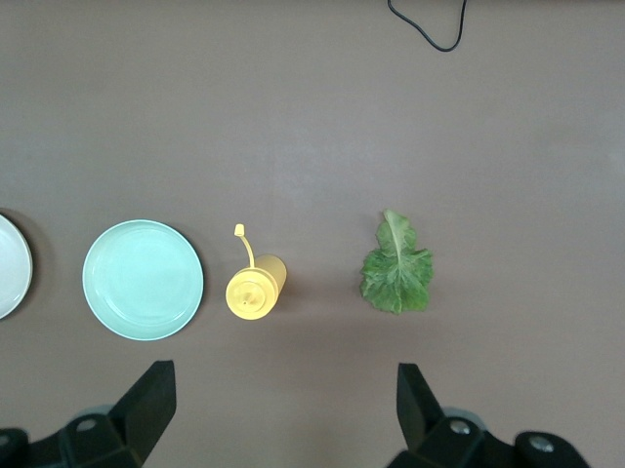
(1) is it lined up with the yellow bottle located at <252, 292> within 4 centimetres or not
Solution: Nope
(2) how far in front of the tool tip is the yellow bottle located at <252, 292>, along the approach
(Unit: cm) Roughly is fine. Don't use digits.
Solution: Twenty-nine centimetres
